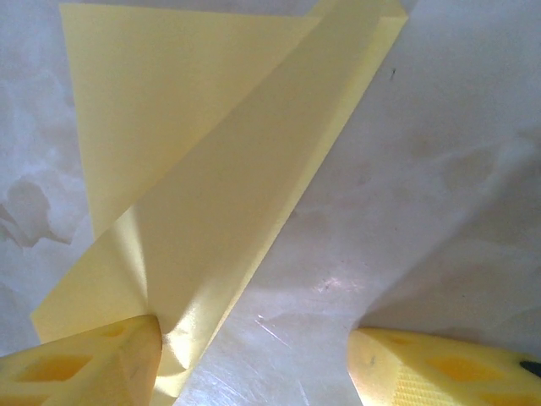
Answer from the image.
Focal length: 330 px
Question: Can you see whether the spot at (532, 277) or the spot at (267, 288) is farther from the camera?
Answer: the spot at (267, 288)

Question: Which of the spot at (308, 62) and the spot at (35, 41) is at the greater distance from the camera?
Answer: the spot at (35, 41)

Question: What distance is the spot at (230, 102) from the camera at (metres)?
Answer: 0.077 metres

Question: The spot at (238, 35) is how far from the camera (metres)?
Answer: 0.073 metres

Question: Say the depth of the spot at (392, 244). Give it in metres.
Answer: 0.075 metres

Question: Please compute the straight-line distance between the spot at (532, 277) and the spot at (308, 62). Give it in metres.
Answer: 0.063 metres

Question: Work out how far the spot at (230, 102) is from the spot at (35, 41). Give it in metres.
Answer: 0.070 metres

